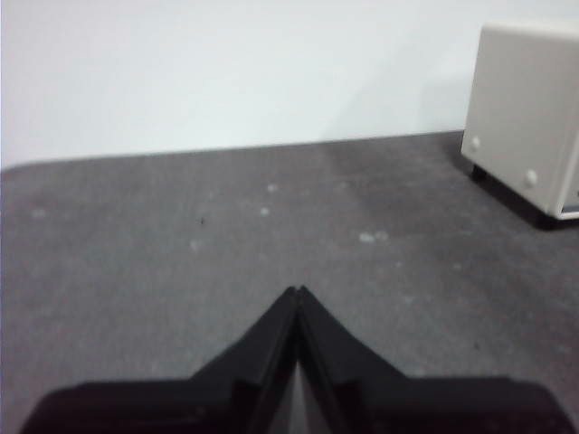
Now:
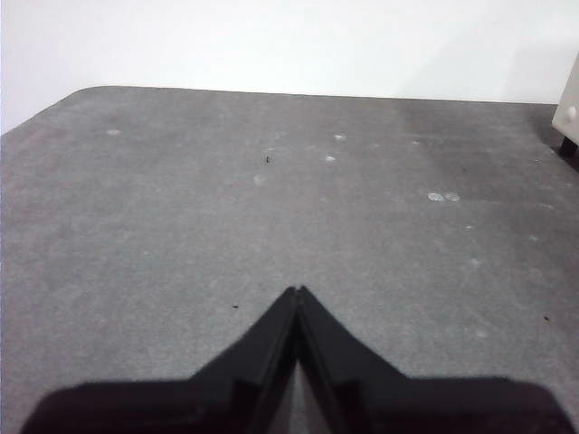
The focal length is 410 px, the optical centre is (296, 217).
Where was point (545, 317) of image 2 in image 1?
[476, 345]
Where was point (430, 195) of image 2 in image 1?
[361, 237]
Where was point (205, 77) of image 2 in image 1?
[133, 142]
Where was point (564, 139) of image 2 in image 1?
[474, 166]
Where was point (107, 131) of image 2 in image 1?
[32, 213]
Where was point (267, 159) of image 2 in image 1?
[202, 221]
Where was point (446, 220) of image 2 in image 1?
[378, 260]
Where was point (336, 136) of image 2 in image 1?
[269, 188]
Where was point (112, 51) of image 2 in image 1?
[32, 129]
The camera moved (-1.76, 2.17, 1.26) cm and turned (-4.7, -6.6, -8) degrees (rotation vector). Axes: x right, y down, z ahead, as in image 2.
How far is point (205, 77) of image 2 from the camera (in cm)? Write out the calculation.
In image 1: (133, 142)
Lens distortion: small
Corrected for the turn = (133, 142) rotated by (4.7, 6.6, 8) degrees = (197, 92)
Shift in y = 92 - 77 = 15 px
Pixels from centre = 92 - 217 = -125 px
Depth = (focal length × move down - pixels from centre × move ahead) / shift = (410 × 2.17 - (-125) × 1.26) / 15 = (889.7 - (-157.5)) / 15 = 1047.2 / 15 = 69.8 cm
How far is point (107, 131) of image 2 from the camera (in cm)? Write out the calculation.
In image 1: (32, 213)
Lens distortion: small
Corrected for the turn = (32, 213) rotated by (4.7, 6.6, 8) degrees = (98, 149)
Shift in y = 149 - 131 = 18 px
Pixels from centre = 149 - 217 = -68 px
Depth = (focal length × move down - pixels from centre × move ahead) / shift = (410 × 2.17 - (-68) × 1.26) / 18 = (889.7 - (-85.68)) / 18 = 975.38 / 18 = 54.2 cm
